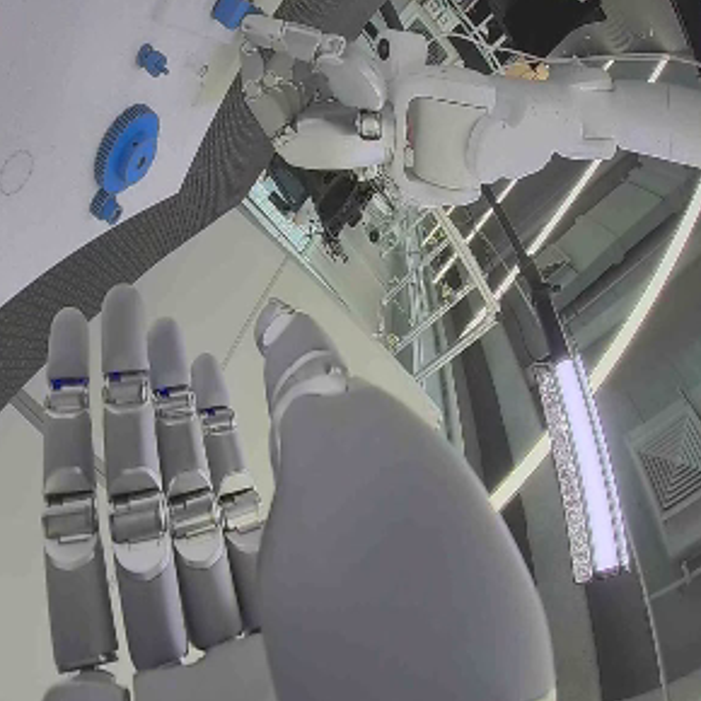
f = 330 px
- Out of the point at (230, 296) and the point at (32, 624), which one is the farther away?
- Measured from the camera, the farther of the point at (230, 296) and the point at (32, 624) is the point at (230, 296).
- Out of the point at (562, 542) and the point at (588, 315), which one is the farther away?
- Measured from the camera, the farther of the point at (562, 542) and the point at (588, 315) is the point at (588, 315).
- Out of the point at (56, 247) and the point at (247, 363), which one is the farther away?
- Measured from the camera, the farther of the point at (56, 247) and the point at (247, 363) is the point at (247, 363).
